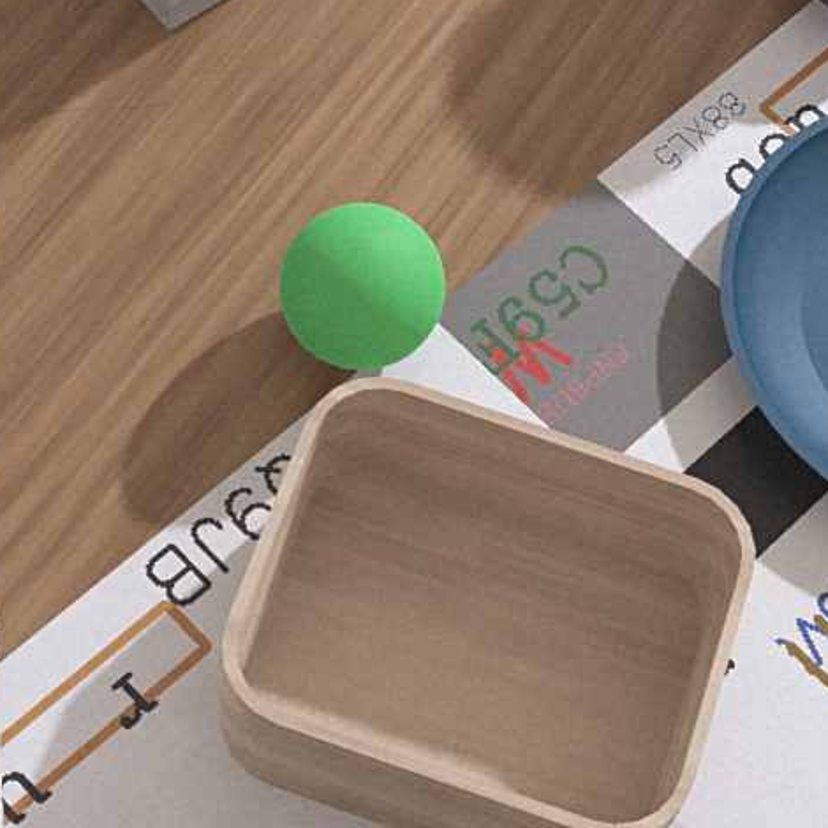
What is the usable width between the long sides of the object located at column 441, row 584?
8.8 cm
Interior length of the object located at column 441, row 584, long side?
10.8 cm
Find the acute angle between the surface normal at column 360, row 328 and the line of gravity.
60 deg
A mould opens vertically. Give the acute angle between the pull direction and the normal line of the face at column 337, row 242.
22 deg
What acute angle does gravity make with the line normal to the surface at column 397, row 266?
25 deg
